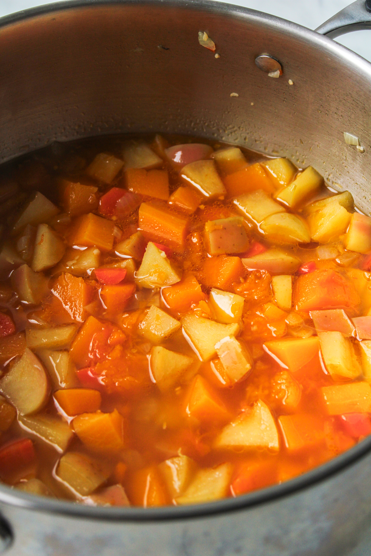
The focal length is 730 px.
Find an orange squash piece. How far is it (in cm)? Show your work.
Position in the image: (248, 181)
Opposite edges: (224, 184), (268, 178)
Size in pixels = sqrt((268 - 224)^2 + (184 - 178)^2) = 44 px
Actual size ≈ 2.7 cm
Distance from the camera = focal length * actual size / size in pixels = 730 * 2.7 / 44 = 44.8 cm
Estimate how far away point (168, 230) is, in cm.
41.6
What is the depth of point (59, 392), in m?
0.357
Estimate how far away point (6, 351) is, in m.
0.374
